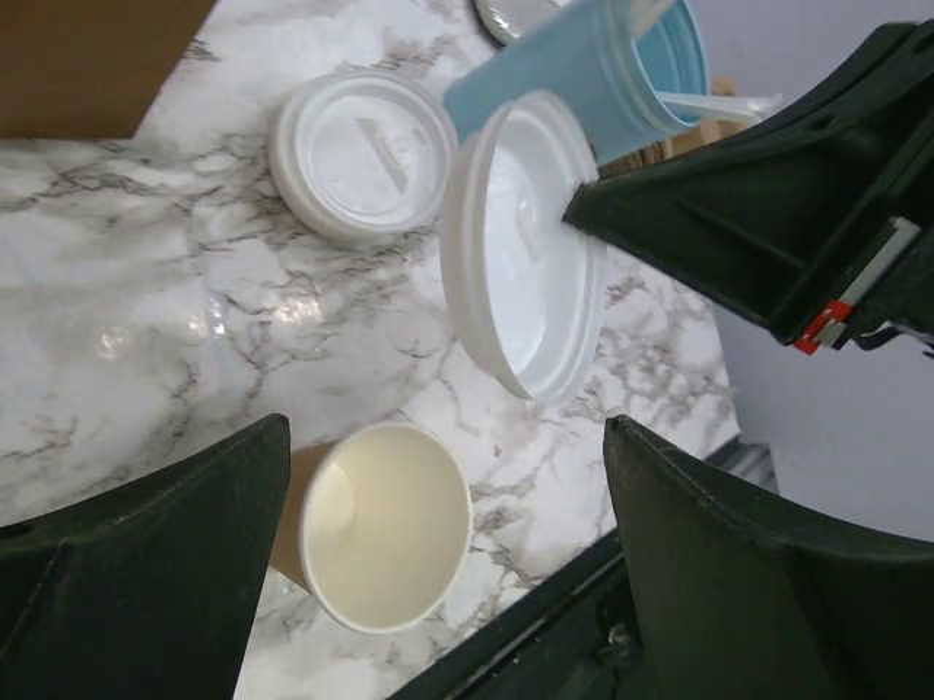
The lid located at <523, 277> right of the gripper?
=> Yes
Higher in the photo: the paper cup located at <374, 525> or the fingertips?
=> The fingertips
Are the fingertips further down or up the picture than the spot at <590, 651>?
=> Up
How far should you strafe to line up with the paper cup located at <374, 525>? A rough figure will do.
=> Left by 5 centimetres
